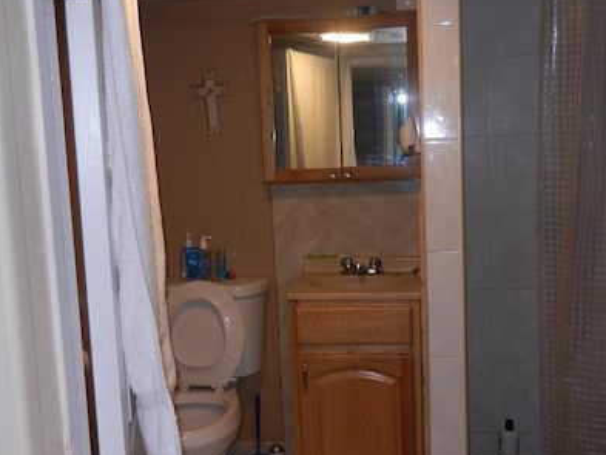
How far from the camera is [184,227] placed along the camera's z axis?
2.69 meters

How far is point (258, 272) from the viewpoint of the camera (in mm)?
2657

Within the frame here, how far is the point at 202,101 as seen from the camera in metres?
2.62

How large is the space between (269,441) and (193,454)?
0.70m

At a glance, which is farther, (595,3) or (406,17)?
(406,17)

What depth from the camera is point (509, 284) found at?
2.48m

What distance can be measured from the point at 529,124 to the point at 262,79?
1.06 m

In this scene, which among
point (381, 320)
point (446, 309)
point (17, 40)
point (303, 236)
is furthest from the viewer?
point (303, 236)

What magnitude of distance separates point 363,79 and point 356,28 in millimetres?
196

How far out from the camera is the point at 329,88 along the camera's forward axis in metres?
2.53

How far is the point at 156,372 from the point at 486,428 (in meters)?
2.00

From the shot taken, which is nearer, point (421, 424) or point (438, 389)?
point (438, 389)

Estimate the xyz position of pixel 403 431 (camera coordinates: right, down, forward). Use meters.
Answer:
(0.36, 0.73, 2.24)

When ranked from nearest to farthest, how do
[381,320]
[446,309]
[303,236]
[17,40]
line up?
[17,40] < [446,309] < [381,320] < [303,236]

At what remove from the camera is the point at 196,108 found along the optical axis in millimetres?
2636

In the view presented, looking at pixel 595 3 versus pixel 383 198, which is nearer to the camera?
pixel 595 3

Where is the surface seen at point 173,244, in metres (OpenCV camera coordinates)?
(-0.55, 0.07, 2.71)

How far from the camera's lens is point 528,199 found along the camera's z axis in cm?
243

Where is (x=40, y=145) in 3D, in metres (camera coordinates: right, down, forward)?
(-0.31, -0.10, 0.77)

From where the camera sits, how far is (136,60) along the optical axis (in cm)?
104

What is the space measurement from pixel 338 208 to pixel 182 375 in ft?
2.96

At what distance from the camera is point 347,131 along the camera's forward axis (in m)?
2.52

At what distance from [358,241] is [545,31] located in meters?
1.10
